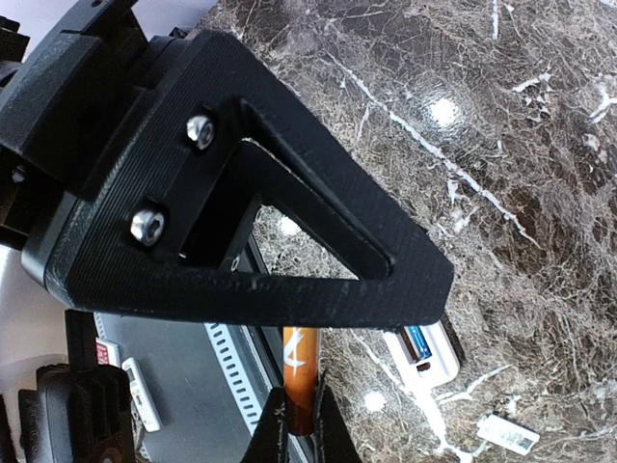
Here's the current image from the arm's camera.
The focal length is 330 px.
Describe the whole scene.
A black gripper with visible screws reaches over a brown-grey marbled surface with white veins, holding an orange cylinder with white markings. A white holder with a blue cylindrical item inside and a small white rectangular piece lie on the surface. On the left, a grey tray-like area has some small white and red items.

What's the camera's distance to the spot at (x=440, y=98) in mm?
around 256mm

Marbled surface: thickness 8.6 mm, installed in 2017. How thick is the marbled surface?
8.6 mm

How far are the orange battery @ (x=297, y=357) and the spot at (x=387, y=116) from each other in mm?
around 257mm

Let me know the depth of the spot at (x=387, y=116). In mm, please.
around 284mm

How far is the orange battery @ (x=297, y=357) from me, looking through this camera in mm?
around 84mm

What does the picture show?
A black robot gripper holds an orange cylindrical object above a dark marbled surface with a few small items on it.

